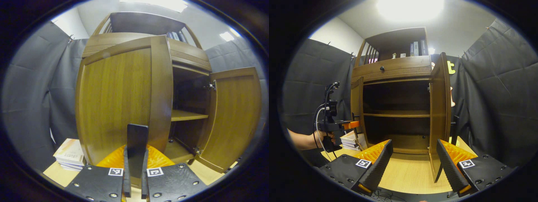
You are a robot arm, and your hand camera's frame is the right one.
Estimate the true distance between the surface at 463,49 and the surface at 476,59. About 86.2 cm, straight-line.
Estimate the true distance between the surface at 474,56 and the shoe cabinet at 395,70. About 100.7 cm, straight-line.
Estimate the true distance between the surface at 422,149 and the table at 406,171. About 21.7 cm, straight-line.
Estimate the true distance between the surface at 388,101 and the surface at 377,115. About 39.3 cm, straight-line.
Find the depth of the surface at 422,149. The depth is 54.1 cm.
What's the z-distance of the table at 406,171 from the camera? It's 40.4 cm away.
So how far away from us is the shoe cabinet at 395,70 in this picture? It's 51.2 cm away.
